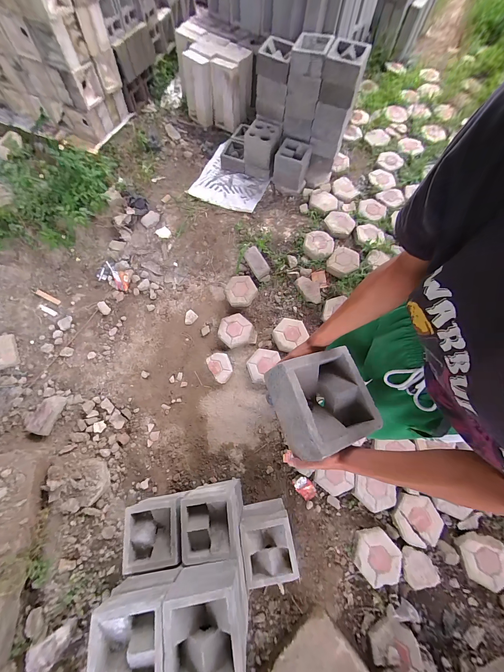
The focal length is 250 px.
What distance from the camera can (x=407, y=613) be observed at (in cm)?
102.1

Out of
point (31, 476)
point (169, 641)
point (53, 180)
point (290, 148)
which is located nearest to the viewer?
point (169, 641)

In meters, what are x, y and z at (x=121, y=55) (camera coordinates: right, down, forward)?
(-0.868, -1.872, 1.652)

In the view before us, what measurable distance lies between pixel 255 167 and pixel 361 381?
5.973 feet

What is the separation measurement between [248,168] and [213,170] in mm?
291

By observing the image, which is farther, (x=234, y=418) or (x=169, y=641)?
(x=234, y=418)

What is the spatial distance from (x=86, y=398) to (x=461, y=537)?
6.570ft

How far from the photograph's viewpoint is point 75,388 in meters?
1.44

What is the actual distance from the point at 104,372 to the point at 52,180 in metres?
1.17

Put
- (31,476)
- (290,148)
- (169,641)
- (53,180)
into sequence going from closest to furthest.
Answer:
(169,641) < (31,476) < (53,180) < (290,148)

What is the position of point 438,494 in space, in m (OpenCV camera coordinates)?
(0.294, 0.249, 0.389)

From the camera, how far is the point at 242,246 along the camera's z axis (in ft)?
5.40

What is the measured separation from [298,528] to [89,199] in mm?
2225

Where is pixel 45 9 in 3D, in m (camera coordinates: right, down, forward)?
(-1.006, -1.592, 1.208)

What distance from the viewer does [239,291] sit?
1586mm

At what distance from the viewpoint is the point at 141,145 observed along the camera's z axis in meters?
1.85

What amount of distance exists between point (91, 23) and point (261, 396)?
233.6 cm

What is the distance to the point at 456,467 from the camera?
1.271 feet

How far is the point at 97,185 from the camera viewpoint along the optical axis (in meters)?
1.58

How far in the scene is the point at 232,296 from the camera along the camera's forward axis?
5.237ft

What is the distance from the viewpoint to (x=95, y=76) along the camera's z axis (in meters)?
1.55

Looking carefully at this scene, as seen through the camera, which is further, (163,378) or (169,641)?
(163,378)

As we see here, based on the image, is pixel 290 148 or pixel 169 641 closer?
pixel 169 641
